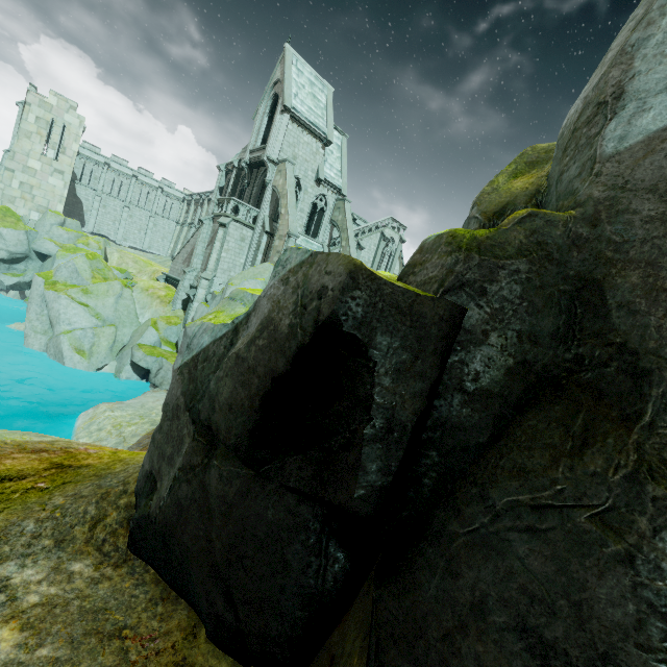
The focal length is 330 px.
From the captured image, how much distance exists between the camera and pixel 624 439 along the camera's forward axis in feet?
7.62

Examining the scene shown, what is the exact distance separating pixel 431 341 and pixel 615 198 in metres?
1.91

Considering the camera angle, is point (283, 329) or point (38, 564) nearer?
point (283, 329)

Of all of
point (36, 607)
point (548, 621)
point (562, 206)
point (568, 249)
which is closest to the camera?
point (548, 621)

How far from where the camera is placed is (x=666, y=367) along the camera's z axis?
228 centimetres

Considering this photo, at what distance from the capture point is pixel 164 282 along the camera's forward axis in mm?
31844

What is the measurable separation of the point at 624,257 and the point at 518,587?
105 inches

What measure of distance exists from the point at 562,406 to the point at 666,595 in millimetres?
1240

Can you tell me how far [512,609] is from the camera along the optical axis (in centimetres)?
247

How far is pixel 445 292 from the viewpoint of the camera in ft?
9.96

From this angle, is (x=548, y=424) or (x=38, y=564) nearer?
(x=548, y=424)

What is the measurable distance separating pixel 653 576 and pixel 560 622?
68 cm

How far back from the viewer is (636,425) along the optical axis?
2312mm

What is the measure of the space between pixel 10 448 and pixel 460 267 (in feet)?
29.7

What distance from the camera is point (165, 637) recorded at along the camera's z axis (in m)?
4.09

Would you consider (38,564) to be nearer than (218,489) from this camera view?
No

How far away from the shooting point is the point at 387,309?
2.88m

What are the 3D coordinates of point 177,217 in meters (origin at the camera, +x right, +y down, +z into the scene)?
(-26.57, -19.82, 56.88)

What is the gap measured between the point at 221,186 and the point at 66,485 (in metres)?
35.3

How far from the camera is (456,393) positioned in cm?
306

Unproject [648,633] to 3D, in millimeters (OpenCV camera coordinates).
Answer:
(1922, 1827, 2033)

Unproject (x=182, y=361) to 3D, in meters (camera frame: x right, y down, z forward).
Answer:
(-2.38, 0.44, 5.27)

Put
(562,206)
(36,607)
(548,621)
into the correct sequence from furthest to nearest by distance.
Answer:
1. (36,607)
2. (562,206)
3. (548,621)
